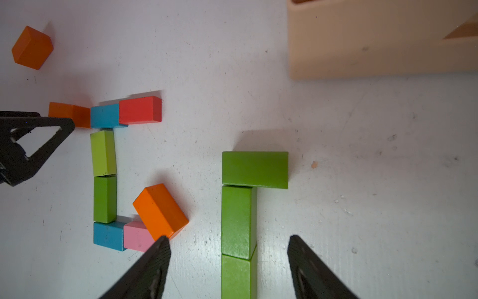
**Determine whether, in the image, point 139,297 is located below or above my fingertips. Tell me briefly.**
In the image, point 139,297 is below the fingertips.

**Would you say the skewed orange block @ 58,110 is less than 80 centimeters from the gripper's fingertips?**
Yep

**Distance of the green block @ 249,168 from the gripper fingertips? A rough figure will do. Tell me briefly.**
7 centimeters.

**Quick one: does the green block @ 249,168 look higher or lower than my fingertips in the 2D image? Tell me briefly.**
In the 2D image, the green block @ 249,168 appears higher than the fingertips.

